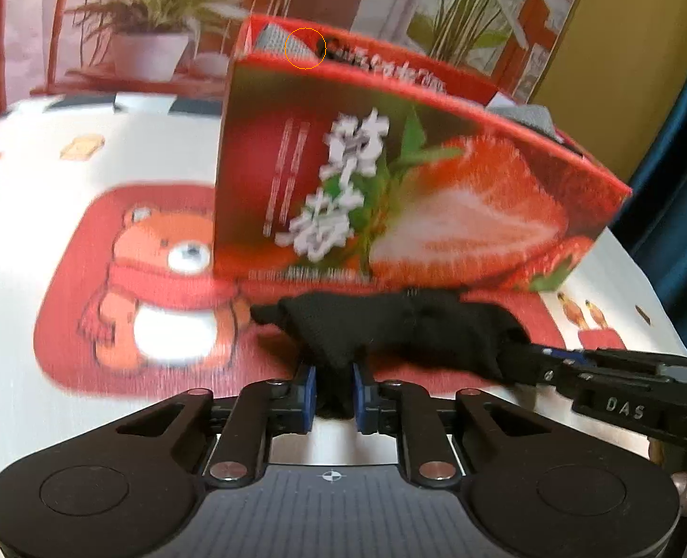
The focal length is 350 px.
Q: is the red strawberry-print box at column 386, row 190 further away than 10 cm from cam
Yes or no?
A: Yes
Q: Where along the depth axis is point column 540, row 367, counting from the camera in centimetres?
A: 17.8 cm
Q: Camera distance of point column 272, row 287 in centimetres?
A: 21.0 cm
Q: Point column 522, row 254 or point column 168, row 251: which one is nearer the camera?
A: Point column 168, row 251
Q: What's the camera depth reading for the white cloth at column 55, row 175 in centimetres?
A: 21.9 cm
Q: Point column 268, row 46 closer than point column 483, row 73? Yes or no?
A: Yes
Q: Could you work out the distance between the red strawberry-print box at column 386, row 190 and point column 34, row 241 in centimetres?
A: 23.4 cm
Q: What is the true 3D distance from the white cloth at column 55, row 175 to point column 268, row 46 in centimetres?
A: 20.9 cm
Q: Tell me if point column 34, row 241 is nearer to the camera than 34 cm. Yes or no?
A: Yes
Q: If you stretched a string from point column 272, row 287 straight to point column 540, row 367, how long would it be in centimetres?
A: 16.7 cm
